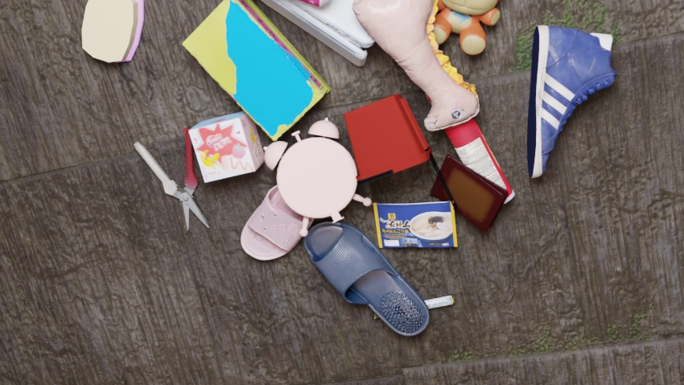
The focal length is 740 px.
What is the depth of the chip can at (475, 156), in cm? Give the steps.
Edge pixels: (464, 122), (507, 202)
Real size across the line of sight ≈ 14.6 cm
Size in pixels = sqrt((507 - 464)^2 + (202 - 122)^2) = 91 px
Distance = focal length * real size / size in pixels = 740 * 14.6 / 91 = 118.7 cm
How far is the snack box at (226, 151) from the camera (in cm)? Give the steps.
Edge pixels: (194, 155), (259, 138)
Real size across the line of sight ≈ 11.2 cm
Size in pixels = sqrt((259 - 194)^2 + (155 - 138)^2) = 67 px
Distance = focal length * real size / size in pixels = 740 * 11.2 / 67 = 123.7 cm
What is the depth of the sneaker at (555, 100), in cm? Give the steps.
Edge pixels: (548, 25), (537, 177)
Real size across the line of sight ≈ 23.3 cm
Size in pixels = sqrt((548 - 537)^2 + (177 - 25)^2) = 152 px
Distance = focal length * real size / size in pixels = 740 * 23.3 / 152 = 113.4 cm
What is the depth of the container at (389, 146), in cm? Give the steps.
Edge pixels: (344, 114), (447, 188)
Real size across the line of sight ≈ 20.1 cm
Size in pixels = sqrt((447 - 344)^2 + (188 - 114)^2) = 127 px
Distance = focal length * real size / size in pixels = 740 * 20.1 / 127 = 117.1 cm
